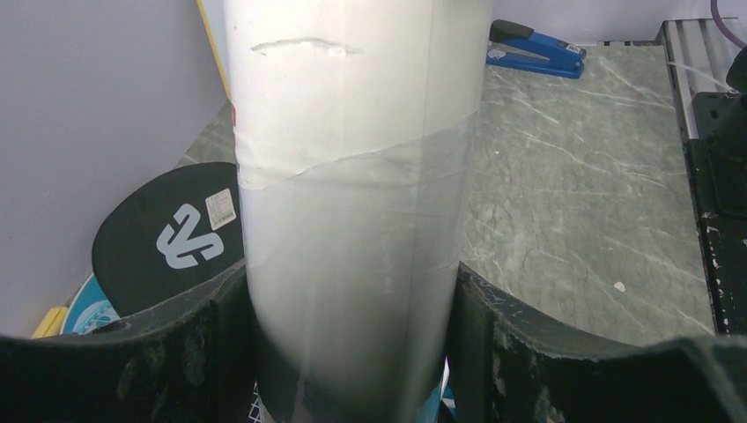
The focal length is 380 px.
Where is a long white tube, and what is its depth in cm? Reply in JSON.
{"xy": [356, 70], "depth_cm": 7.3}
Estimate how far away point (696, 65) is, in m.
0.532
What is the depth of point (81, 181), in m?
0.491
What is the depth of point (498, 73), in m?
0.606
